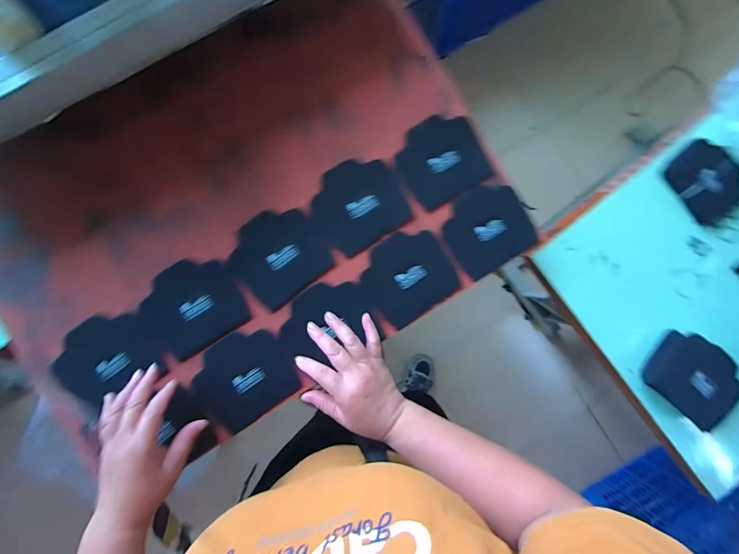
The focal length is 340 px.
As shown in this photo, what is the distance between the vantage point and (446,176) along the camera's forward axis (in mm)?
501

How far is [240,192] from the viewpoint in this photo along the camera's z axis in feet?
1.59

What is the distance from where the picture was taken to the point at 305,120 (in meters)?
0.49

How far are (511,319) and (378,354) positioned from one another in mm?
1134

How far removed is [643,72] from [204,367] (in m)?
1.89

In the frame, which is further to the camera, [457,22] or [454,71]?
[454,71]

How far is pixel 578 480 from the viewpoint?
1372 mm

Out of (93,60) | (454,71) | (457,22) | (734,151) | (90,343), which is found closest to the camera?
(93,60)

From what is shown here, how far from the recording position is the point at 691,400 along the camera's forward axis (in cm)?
56.8

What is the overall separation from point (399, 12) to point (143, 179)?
0.45 metres

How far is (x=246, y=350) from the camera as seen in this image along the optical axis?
47.9 cm

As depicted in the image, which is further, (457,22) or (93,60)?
(457,22)

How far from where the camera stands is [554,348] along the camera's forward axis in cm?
137.8

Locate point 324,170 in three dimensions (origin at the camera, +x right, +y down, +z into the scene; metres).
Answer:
(-0.065, -0.154, 0.491)

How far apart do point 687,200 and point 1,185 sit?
1.07m

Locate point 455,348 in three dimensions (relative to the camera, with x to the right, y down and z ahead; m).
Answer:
(0.360, 0.299, 1.437)

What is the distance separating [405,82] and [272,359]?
0.44m

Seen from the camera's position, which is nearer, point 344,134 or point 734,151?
point 344,134

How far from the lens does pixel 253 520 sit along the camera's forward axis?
28.0 centimetres

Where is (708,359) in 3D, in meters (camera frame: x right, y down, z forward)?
(0.564, 0.137, 0.577)

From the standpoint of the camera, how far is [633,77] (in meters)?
1.40

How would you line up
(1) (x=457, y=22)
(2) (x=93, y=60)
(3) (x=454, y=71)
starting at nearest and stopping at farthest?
(2) (x=93, y=60) < (1) (x=457, y=22) < (3) (x=454, y=71)

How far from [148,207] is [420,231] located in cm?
38.8
